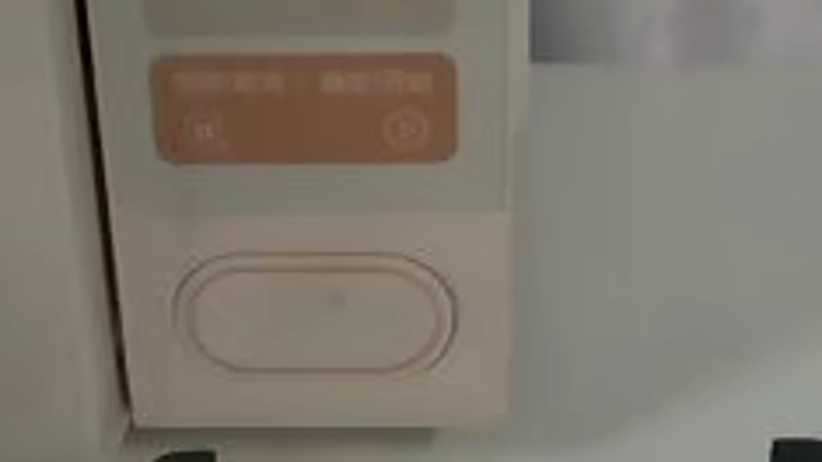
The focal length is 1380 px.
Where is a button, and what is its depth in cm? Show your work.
Position in the image: (264, 316)
Edge pixels: (180, 315), (452, 315)
Apparent size = 452 - 180 = 272 px
Real size: about 5.6 cm
Distance from the camera = focal length * real size / apparent size = 1380 * 5.6 / 272 = 28.4 cm
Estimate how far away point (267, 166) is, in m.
0.269
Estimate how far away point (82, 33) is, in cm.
26.8
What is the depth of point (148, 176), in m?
0.271
